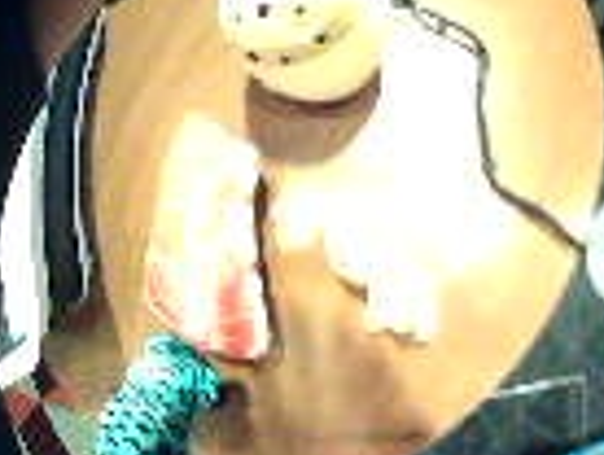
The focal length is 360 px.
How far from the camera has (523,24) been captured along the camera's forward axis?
0.796 feet

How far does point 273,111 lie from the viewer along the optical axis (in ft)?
0.99

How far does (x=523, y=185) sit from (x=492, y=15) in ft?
0.53

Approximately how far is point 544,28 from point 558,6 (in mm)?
35

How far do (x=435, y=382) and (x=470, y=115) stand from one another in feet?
0.72

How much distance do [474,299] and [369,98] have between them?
0.605 ft

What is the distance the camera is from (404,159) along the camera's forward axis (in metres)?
0.27

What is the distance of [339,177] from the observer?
0.920 ft

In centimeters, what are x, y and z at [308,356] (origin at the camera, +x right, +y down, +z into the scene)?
(-0.1, 10.0, 28.6)

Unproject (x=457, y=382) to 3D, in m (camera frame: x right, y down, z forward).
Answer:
(0.114, 0.127, 0.254)

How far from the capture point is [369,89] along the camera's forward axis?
283mm

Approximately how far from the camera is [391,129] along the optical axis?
27.0 centimetres

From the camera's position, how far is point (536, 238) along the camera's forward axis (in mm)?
237

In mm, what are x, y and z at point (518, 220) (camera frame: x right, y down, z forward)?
(166, -6, 244)

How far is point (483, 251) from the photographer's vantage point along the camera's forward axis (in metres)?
0.25

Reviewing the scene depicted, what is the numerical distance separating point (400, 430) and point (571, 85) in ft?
1.11

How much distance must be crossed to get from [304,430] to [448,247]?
202 millimetres

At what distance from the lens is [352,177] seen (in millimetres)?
278
